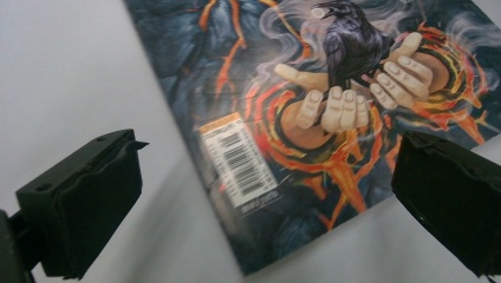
Assuming the axes x forward, y right, z down, what is the location of the magazine in inches relative to the camera?

5.2, 1.2, -0.4

If the camera's axes are x forward, y right, z down, what are the coordinates of the white barcode label relative to the camera, in inches?

4.9, -0.2, 0.4

